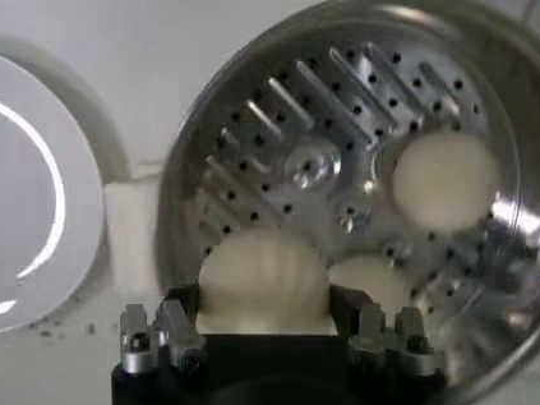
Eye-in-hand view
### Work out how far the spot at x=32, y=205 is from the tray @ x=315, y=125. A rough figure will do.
About 13 inches.

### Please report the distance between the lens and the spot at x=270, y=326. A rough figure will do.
I'd say 8 inches.

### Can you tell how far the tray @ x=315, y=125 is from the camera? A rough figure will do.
About 13 inches.

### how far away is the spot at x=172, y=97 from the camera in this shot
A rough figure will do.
Roughly 17 inches.

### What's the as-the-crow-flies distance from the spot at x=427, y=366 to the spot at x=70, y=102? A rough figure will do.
Around 17 inches, point to point.

